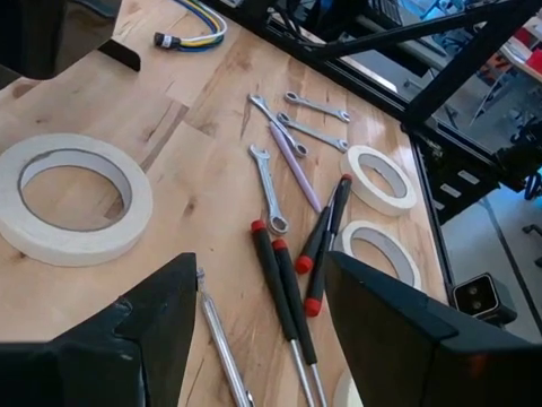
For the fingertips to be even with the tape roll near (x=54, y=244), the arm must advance 0.119 m.
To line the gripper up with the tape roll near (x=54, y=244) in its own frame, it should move 0.123 m to the left and 0.049 m down.
